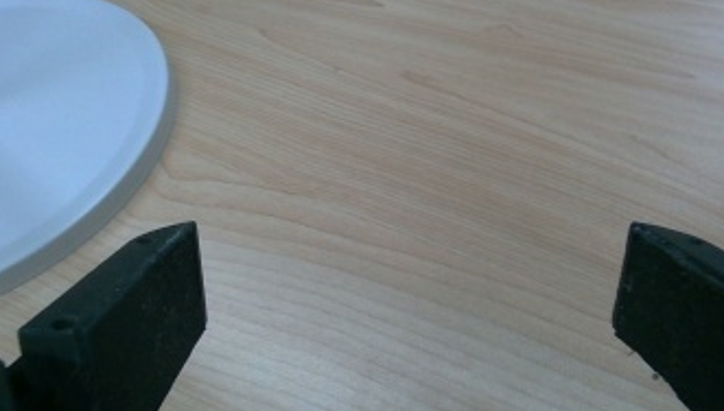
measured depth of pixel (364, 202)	20.7 centimetres
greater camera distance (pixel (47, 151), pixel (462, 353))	pixel (47, 151)
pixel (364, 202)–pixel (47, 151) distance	14.6 centimetres
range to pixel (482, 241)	19.4 centimetres
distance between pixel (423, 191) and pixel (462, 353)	7.2 centimetres
